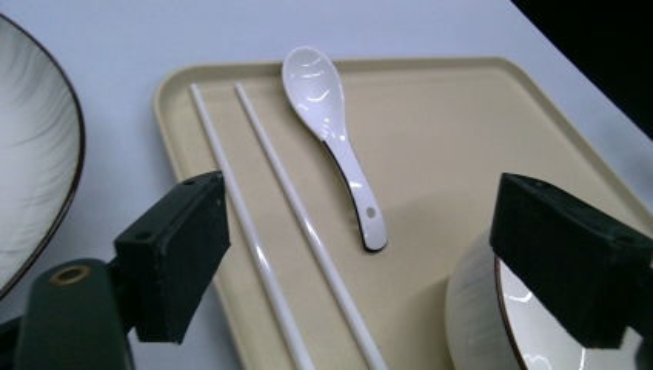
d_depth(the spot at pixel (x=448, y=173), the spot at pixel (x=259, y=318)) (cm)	10.4
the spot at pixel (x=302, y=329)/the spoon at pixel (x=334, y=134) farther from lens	spoon at pixel (x=334, y=134)
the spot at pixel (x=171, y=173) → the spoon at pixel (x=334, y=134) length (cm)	9.5
